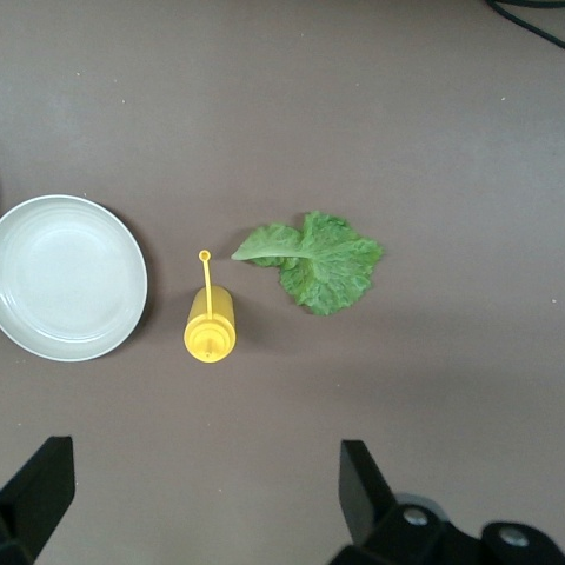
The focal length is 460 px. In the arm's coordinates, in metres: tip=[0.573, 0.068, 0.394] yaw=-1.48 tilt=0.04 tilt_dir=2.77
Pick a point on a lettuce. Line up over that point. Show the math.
Lettuce: at (320, 260)
Spot straight below the gripper: (235, 282)
Gap right in the image ~ 0.100 m
Gap up in the image ~ 0.028 m
Image right, in the arm's axes = (cos(yaw), sin(yaw)) = (cos(-1.48), sin(-1.48)) = (0.091, -0.996)
Image up, in the arm's axes = (-sin(yaw), cos(yaw)) = (0.996, 0.091)
Move = gap right * image right + gap up * image up = 0.100 * (0.091, -0.996) + 0.028 * (0.996, 0.091) = (0.037, -0.097) m
Target = tip + move = (0.573, 0.068) + (0.037, -0.097) = (0.610, -0.029) m
Length of the move = sqrt(0.037**2 + (-0.097)**2) = 0.104 m
Lined up to begin with (within 0.02 m)? 0.104 >= 0.02, so no
